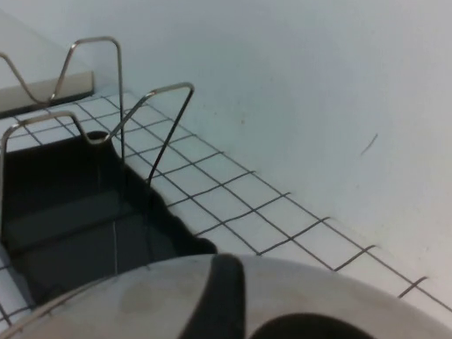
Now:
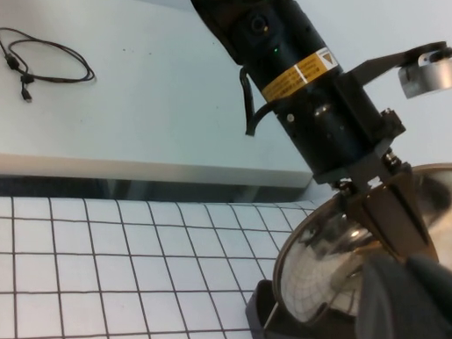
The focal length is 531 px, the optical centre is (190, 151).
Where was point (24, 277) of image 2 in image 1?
out of view
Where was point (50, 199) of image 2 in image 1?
out of view
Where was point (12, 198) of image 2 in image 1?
out of view
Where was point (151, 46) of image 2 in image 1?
out of view
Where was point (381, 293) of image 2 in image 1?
on the gripper
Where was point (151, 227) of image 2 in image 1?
out of view
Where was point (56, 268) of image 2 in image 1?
out of view
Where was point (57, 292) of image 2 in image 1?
out of view
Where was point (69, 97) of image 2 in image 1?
out of view
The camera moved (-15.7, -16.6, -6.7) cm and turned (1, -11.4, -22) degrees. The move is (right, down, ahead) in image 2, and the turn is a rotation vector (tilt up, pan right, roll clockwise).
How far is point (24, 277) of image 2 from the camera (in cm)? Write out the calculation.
In image 1: out of view, so can't triangulate
Depth by eye: about 52.9 cm
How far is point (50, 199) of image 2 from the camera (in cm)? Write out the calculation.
In image 1: out of view, so can't triangulate
Depth by eye: about 63.0 cm
